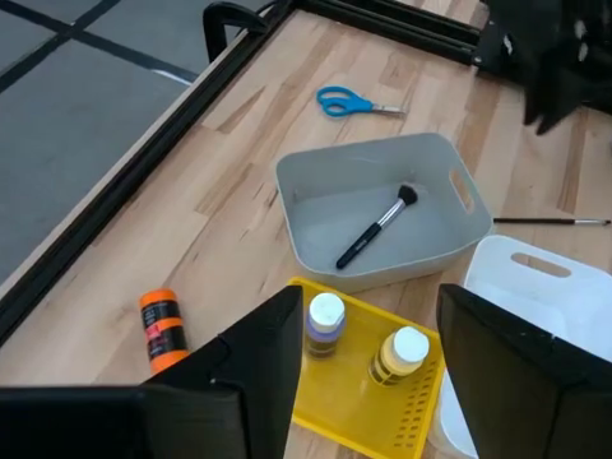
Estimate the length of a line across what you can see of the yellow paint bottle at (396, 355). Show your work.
True span ≈ 3.3 cm
Edges: (381, 345), (416, 369)
Apparent span = √((416 − 381)² + (369 − 345)²) = 42 px
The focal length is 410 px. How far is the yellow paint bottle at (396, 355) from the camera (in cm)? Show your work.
Depth = focal length × true span / apparent span = 410 × 3.3 / 42 = 32.2 cm
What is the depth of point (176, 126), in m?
0.522
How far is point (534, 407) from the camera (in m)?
0.064
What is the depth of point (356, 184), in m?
0.492
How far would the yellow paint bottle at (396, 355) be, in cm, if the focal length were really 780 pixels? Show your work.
Depth = focal length × true span / apparent span = 780 × 3.3 / 42 = 61.3 cm
